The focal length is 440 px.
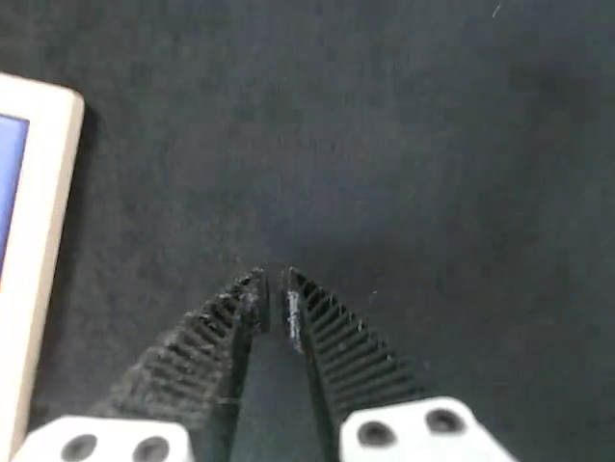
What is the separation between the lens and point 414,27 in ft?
0.482

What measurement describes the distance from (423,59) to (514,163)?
0.156 feet

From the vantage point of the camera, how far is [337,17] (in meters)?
0.143

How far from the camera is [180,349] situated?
3.79 inches

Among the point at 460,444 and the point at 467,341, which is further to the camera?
the point at 467,341

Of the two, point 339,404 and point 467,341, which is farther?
point 467,341

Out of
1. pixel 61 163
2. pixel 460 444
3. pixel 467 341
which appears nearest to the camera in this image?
pixel 460 444

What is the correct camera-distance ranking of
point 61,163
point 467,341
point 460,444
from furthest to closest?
point 467,341 → point 61,163 → point 460,444

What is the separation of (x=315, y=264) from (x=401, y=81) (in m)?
0.068

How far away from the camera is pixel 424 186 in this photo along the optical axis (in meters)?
0.149

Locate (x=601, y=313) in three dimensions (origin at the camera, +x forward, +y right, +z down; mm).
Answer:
(159, 105, 30)

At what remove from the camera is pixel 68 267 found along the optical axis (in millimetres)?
138

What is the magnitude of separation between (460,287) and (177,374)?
101 millimetres

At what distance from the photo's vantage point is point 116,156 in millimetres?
137

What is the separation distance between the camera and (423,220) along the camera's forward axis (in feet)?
0.491

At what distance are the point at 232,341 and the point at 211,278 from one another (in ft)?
0.155

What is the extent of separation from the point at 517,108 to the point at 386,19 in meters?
0.055

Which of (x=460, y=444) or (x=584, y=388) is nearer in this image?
(x=460, y=444)

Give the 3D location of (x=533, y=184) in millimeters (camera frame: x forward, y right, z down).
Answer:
(154, 79, -16)

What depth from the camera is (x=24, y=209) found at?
0.133 m

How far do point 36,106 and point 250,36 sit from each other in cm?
6.9

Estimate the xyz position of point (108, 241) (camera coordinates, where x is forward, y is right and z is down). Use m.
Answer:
(0.138, -0.063, 0.003)

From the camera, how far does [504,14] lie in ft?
0.494
